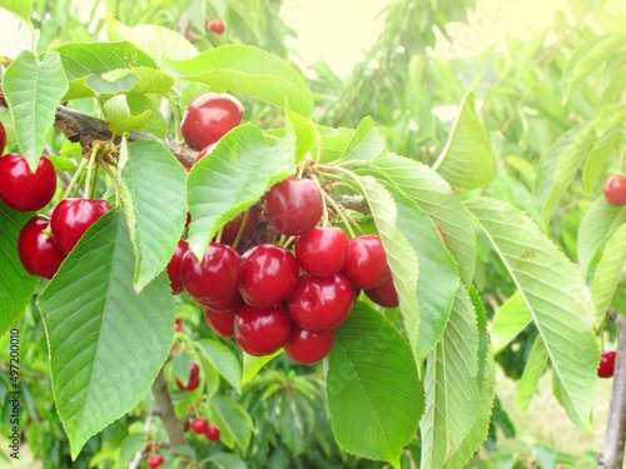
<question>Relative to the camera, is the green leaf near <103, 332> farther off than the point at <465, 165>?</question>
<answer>no</answer>
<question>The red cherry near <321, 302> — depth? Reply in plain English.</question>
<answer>Looks like 14.5 inches.</answer>
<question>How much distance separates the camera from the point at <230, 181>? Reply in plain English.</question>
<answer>It's roughly 13.3 inches from the lens.</answer>
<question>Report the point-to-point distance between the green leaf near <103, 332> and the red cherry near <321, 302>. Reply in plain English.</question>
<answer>Approximately 3.1 inches.</answer>
